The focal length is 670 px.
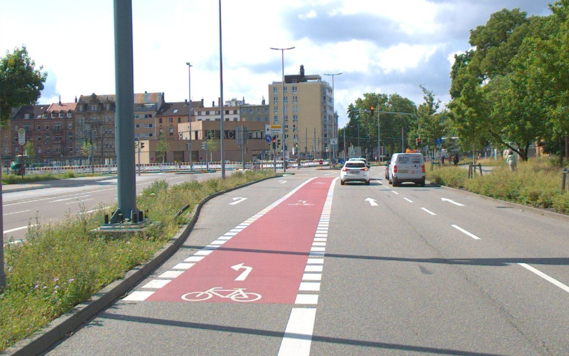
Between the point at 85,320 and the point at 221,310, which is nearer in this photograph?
the point at 85,320

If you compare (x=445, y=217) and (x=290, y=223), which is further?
(x=445, y=217)

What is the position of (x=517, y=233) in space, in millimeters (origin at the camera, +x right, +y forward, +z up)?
(4764, 13565, -1086)

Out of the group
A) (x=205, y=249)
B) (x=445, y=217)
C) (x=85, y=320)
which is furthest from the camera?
(x=445, y=217)

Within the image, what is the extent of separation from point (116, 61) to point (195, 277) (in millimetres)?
5112

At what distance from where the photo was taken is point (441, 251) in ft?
36.3

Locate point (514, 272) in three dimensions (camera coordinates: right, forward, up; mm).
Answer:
(3082, 8895, -1210)

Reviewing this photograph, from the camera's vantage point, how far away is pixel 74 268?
24.5 ft

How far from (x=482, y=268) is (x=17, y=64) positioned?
48144mm

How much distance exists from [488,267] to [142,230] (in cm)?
581

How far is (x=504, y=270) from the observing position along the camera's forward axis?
9.21 meters

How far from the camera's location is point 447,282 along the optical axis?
27.1 feet

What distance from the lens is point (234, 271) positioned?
912cm

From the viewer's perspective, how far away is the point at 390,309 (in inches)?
269

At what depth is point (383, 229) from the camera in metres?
14.4

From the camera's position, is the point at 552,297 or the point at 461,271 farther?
the point at 461,271

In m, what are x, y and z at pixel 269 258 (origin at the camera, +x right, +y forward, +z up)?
(-0.23, 10.34, -1.18)

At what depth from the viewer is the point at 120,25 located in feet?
39.7

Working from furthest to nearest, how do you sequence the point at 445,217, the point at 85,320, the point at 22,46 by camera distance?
1. the point at 22,46
2. the point at 445,217
3. the point at 85,320

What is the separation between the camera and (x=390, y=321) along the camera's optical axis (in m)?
6.30

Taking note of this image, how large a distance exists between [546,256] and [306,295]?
4.78m

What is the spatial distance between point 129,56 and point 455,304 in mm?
7728

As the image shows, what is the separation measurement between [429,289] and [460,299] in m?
0.61
